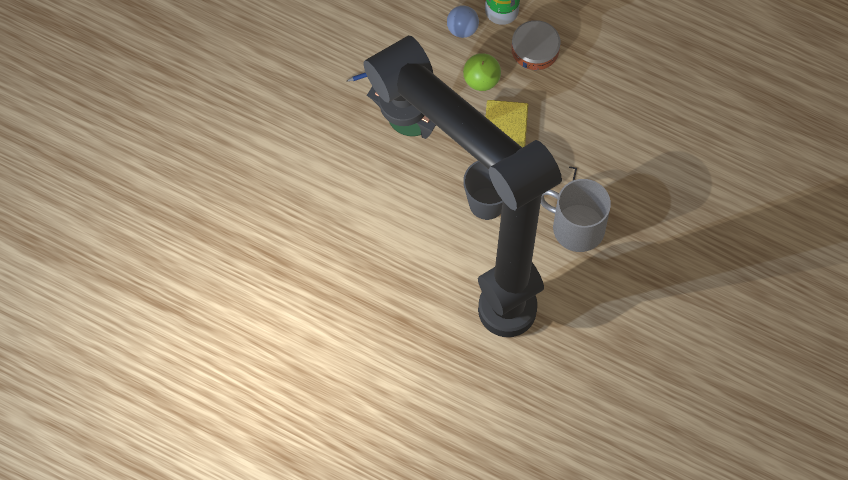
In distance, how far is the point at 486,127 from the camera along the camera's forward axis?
384.3 centimetres

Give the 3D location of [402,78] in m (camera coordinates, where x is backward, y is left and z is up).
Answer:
(-3.934, 0.033, 0.248)

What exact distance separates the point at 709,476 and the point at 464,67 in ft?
2.732

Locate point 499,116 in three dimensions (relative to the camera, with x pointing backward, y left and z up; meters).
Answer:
(-4.423, -0.131, 0.214)

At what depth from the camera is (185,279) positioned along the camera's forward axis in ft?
14.197

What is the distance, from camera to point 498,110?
442.8 centimetres

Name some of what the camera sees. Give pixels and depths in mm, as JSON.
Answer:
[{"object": "mug", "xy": [579, 214], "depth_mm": 4385}, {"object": "can", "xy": [535, 45], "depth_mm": 4477}]

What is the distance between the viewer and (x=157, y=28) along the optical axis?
4.515 m

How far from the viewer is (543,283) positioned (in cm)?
418.8

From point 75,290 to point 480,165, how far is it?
0.716 metres

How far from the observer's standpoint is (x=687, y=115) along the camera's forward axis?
14.658 ft

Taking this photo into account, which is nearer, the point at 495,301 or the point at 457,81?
the point at 495,301

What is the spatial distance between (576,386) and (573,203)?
0.329 m

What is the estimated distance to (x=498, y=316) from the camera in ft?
14.023

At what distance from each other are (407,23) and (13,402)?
96.7 cm

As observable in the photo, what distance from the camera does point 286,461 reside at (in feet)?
13.791
